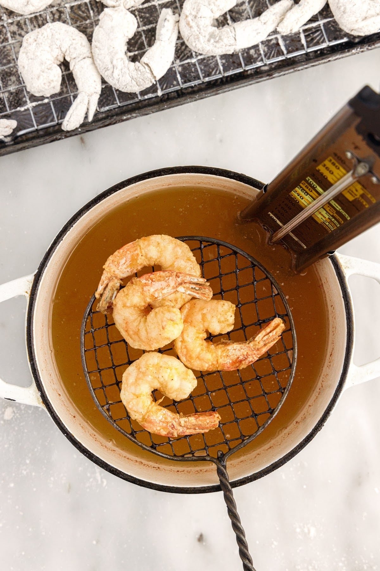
<question>The fried shrimp at (224, 349) to the black pot rim at (40, 383), how far?</question>
<answer>0.127 m</answer>
<question>Report the point-to-point distance between the metal spider strainer at (213, 389) and the spot at pixel (88, 50).</question>
<answer>0.264 m</answer>
<question>how far away is the metal spider strainer from the camera in this shot</question>
<answer>0.448 m</answer>
<question>Which of the spot at pixel (330, 77) and the fried shrimp at (224, 349) is the camera farther from?</question>
<answer>the spot at pixel (330, 77)</answer>
<question>Depth estimate for the black pot rim, please.</question>
<answer>0.408 m</answer>
<question>Let me know the depth of the spot at pixel (279, 43).</question>
<answer>0.447 m</answer>
